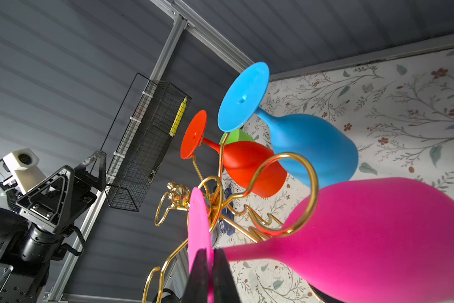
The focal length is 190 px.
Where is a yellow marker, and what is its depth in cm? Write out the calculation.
Position in the image: (182, 105)
Edge pixels: (170, 136), (186, 97)
Span in the image = √((186 − 170)² + (136 − 97)²) = 42 px
Actual span ≈ 11.9 cm
Depth = focal length × actual span / span in the image = 190 × 11.9 / 42 = 53.8 cm
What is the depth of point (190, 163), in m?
0.774
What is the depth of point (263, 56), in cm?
68.3
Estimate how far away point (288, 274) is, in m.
0.398
